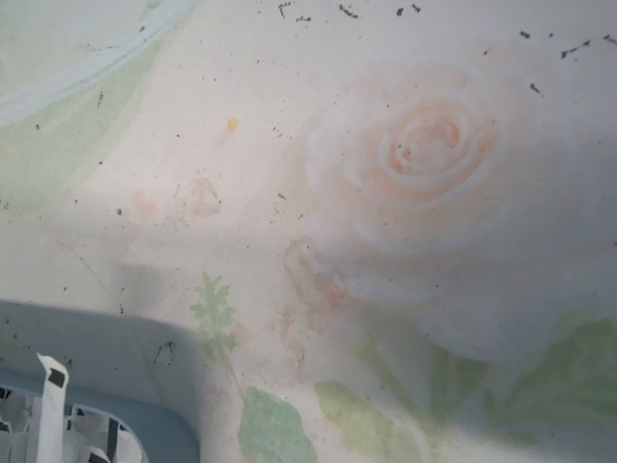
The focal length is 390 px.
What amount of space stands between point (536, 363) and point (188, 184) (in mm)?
161

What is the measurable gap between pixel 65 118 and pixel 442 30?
0.202 metres

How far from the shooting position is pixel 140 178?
199 millimetres

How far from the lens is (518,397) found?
144 mm

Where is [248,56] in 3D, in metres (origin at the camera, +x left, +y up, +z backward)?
(0.031, 0.079, -0.195)

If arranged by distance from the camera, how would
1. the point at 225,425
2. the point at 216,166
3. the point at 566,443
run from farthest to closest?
the point at 216,166, the point at 225,425, the point at 566,443

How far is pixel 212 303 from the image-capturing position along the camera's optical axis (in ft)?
0.580

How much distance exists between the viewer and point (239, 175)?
18.5 cm

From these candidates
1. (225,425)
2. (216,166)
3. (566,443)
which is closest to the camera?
(566,443)

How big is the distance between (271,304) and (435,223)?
74 millimetres

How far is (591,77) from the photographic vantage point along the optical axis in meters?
0.159

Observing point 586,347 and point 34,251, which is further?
point 34,251

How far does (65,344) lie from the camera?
19.2cm

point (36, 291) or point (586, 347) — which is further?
point (36, 291)

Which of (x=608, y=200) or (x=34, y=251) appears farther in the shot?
(x=34, y=251)

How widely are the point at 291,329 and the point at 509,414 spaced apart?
0.277ft

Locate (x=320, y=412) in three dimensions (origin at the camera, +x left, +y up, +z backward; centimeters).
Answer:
(-0.4, -7.0, -15.7)

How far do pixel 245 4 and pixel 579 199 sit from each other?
16.6 cm

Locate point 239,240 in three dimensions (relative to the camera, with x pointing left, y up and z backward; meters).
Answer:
(0.033, -0.004, -0.179)

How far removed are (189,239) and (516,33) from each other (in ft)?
0.515

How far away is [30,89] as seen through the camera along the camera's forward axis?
9.05 inches

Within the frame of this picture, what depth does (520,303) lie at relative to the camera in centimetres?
15.0

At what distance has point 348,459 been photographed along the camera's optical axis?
0.152m
